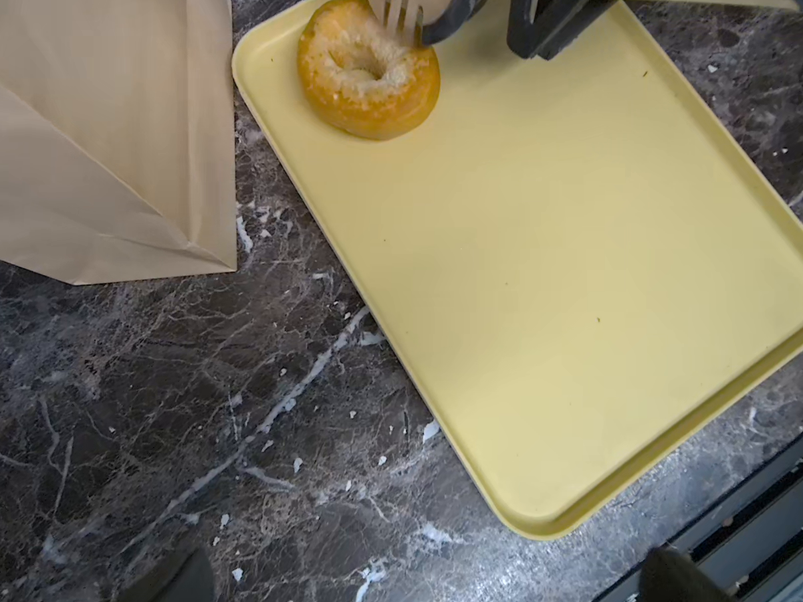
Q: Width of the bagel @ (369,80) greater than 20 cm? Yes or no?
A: No.
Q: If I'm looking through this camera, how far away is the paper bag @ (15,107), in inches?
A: 5.8 in.
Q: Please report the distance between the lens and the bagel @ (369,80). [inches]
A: 12.1 in.
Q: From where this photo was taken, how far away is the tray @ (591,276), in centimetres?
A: 30.5 cm.
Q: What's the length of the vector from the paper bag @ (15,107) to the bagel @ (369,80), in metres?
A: 0.207 m.
